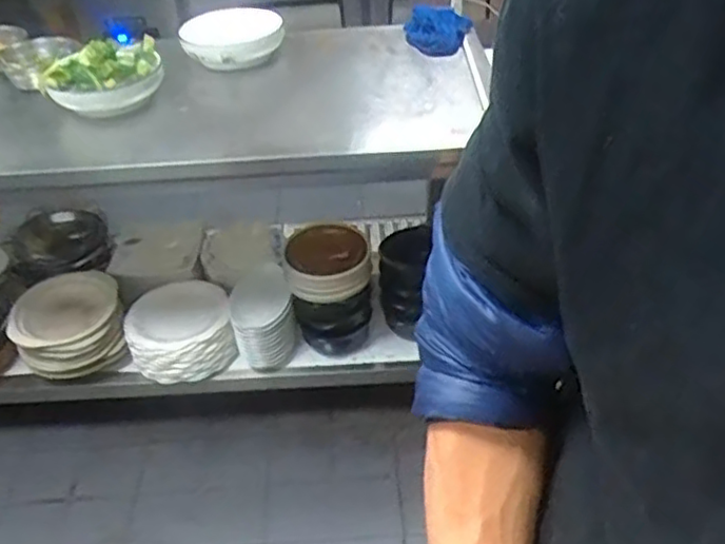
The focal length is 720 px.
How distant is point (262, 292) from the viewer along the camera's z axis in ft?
5.724

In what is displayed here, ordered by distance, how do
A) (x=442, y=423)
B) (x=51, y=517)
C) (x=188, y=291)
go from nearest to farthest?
1. (x=442, y=423)
2. (x=51, y=517)
3. (x=188, y=291)

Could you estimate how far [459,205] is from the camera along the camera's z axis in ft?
1.232

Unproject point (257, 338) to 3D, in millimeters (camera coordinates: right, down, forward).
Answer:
(-238, 152, 1635)

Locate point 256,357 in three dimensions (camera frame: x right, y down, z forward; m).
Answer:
(-0.243, 0.197, 1.654)

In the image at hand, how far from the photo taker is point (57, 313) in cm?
171.1

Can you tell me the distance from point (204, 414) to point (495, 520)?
1379mm

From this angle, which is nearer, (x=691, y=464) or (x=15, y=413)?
(x=691, y=464)

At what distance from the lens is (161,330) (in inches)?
66.65

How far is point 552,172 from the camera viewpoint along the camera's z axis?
0.904 ft

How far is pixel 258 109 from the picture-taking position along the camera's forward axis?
55.58 inches

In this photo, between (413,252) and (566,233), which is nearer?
(566,233)

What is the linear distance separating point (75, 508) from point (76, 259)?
619 millimetres

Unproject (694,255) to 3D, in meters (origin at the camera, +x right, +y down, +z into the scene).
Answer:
(0.109, -0.005, 0.238)

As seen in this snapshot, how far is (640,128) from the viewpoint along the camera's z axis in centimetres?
24.2

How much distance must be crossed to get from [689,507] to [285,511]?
1.447 m

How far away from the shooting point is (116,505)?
1.637 meters

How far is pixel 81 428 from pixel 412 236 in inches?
37.04

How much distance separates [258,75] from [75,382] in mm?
823

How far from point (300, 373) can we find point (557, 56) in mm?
1507

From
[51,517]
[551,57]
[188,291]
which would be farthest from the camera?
[188,291]

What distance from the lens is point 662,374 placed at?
26.5cm
